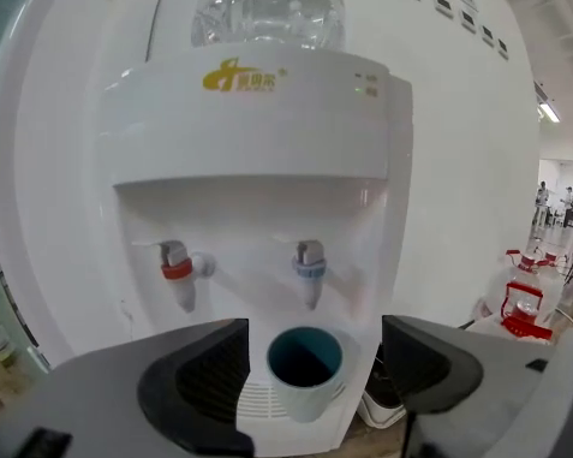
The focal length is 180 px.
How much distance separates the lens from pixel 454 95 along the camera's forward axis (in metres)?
0.335

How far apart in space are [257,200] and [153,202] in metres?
0.106

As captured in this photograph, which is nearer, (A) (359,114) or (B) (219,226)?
(A) (359,114)

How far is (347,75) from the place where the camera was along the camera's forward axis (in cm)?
10.9

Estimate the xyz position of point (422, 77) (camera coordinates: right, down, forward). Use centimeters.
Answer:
(36.5, -43.6, 32.9)

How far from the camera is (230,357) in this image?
0.069 metres

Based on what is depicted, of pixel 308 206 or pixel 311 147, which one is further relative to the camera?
pixel 308 206

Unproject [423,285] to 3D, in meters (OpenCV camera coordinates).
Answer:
(0.458, 0.198, 0.493)

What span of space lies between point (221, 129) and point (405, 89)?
0.156 metres

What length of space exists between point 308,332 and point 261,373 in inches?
4.91

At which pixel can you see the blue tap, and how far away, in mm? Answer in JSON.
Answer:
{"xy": [310, 268], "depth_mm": 132}

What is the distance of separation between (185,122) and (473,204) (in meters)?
0.777

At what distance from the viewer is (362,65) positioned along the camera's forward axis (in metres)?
0.106

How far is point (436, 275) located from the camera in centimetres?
48.6

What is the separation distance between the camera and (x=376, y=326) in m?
0.183

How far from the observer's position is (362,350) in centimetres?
19.5

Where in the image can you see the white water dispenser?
(255, 146)

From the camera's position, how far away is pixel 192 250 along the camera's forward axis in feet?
0.604

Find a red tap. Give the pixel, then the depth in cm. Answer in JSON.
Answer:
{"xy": [178, 271], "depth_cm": 13.4}

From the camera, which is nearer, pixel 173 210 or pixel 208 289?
pixel 173 210
